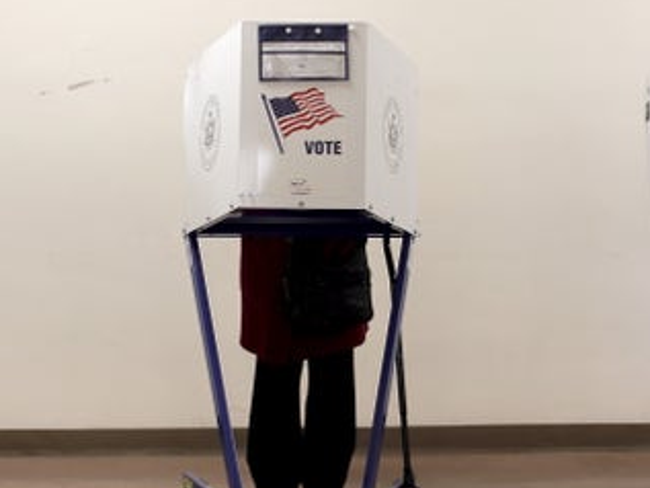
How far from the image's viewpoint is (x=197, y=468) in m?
3.19

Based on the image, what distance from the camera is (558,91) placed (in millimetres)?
3542

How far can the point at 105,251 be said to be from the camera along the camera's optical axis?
3435 mm

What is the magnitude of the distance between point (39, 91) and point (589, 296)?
1.97m

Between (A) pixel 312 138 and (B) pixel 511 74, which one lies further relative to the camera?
(B) pixel 511 74

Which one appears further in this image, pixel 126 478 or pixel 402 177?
pixel 126 478

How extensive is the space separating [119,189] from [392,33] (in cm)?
106

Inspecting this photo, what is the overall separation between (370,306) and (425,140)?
125 cm

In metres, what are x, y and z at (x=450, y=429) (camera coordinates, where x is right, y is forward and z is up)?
(0.41, 3.48, -0.61)

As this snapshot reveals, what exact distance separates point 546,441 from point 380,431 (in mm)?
1402

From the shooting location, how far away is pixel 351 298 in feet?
7.65

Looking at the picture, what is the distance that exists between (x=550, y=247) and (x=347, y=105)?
5.42 feet

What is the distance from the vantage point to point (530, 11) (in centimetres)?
354

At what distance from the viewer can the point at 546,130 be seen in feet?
11.6

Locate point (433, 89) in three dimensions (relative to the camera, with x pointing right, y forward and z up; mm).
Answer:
(367, 3518, 525)

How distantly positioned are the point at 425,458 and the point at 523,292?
65 centimetres

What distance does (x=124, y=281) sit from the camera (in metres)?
3.44

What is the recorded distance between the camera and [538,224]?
3.53 metres

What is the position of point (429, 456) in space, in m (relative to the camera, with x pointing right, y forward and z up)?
(0.34, 3.38, -0.68)

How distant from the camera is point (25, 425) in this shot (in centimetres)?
339
